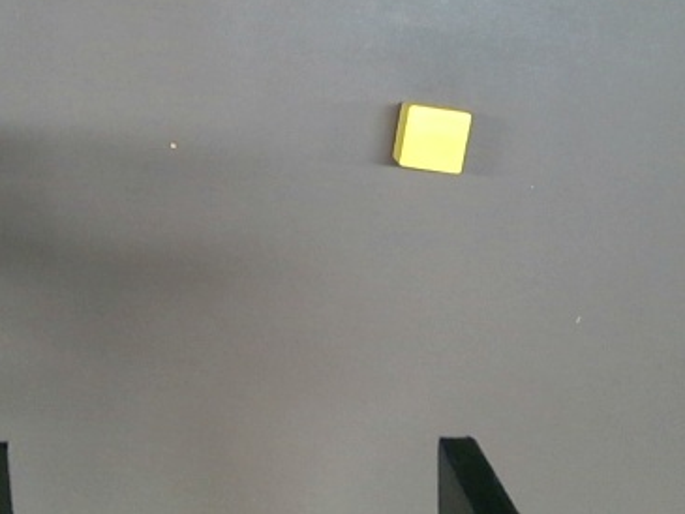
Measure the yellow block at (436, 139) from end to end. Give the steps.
Real size ≈ 6.2 cm
Edges: (393, 133), (469, 144)
Size in the image = √((469 - 393)² + (144 - 133)²) = 77 px
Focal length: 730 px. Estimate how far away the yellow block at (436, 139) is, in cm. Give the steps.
Depth = focal length × real size / size in the image = 730 × 6.2 / 77 = 58.8 cm
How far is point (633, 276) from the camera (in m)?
0.64
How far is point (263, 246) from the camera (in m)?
0.65
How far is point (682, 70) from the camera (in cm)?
60.4
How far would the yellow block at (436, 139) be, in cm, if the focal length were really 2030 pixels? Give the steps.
Depth = focal length × real size / size in the image = 2030 × 6.2 / 77 = 163.5 cm
